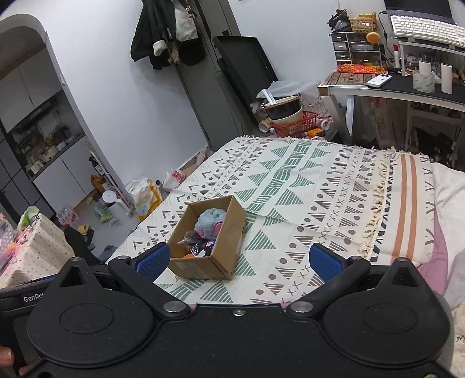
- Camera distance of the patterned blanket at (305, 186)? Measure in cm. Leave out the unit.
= 61.5
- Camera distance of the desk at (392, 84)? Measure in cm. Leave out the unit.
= 51.2
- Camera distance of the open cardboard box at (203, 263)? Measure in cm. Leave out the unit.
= 42.3
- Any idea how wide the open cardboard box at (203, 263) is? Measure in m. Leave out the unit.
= 0.185
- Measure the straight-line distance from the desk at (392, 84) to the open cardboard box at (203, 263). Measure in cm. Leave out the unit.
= 76.3
